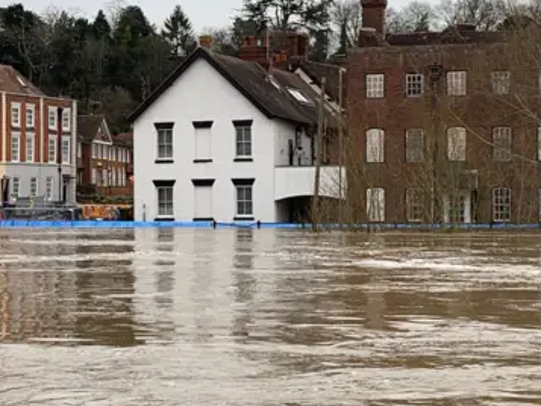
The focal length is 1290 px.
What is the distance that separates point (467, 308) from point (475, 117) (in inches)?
1827

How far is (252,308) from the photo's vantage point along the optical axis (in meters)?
14.3

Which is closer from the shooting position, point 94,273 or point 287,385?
point 287,385

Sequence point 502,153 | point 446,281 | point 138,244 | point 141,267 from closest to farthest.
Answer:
point 446,281 → point 141,267 → point 138,244 → point 502,153

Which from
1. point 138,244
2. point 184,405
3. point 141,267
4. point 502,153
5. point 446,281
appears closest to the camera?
point 184,405

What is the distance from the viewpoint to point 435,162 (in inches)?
1904

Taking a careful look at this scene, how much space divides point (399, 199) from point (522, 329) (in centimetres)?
4163

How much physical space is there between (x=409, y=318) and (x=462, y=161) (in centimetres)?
3980

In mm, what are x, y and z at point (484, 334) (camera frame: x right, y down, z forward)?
(1939, 1191, 11886)

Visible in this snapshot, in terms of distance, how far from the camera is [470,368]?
9.55 m

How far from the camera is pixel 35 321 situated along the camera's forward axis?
12.8 meters

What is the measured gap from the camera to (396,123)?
2433 inches

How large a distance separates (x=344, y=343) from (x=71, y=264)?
13165 millimetres

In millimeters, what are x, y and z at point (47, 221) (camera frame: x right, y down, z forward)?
(-10997, 942, 63310)

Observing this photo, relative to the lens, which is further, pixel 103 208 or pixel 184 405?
pixel 103 208

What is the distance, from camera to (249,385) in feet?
28.5

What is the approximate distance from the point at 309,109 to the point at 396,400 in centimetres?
6329

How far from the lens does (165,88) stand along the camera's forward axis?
212 ft

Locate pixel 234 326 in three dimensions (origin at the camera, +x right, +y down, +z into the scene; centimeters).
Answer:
(-35, 119, 1243)

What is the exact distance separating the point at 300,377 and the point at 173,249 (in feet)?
74.1

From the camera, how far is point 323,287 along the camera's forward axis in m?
17.7

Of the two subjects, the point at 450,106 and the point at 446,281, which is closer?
the point at 446,281

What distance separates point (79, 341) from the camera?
11.1 meters
